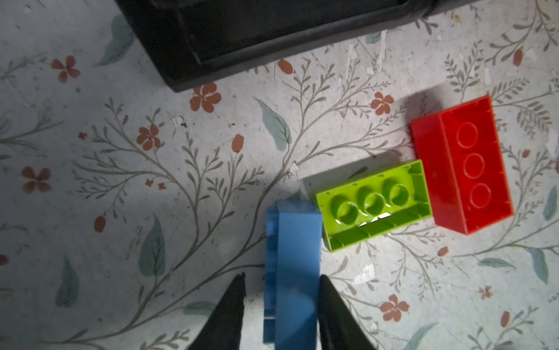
Q1. Relative to the lime-green lego located at (371,206), is the camera's pointing error a rightward one?
A1. No.

Q2. If the gripper were directly over the red lego located at (455,135) but should be over the lime-green lego located at (371,206), which way should it shift to correct the error, right or left?
A2. Left.

